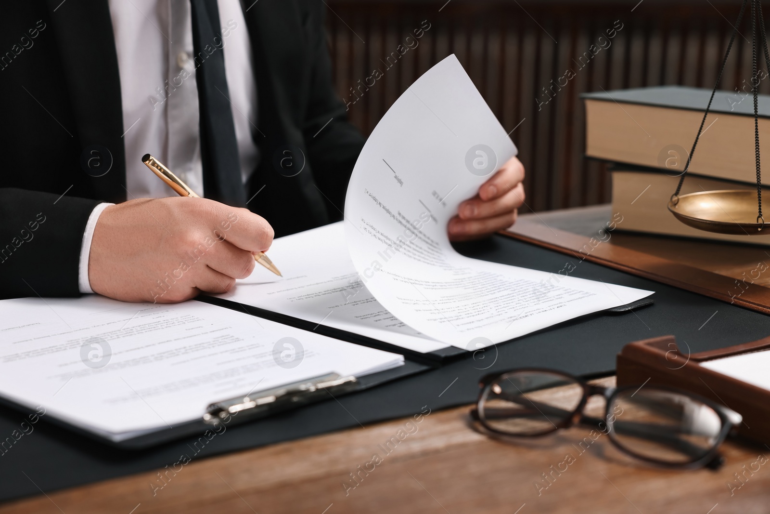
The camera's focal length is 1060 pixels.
Query: What is the length of the eyeglasses at its widest or tallest, whichever is longer, in centimetres? Number only.
Result: 14.2
Query: How wide is the document page seen at (420, 215), so I know how far to open the claw, in centimetres? Number only.
Result: 19.6
Query: how far away is the black clipboard seen at (341, 334) from the camera in this shot
Give it in centimetres. Number only.
Result: 71.6
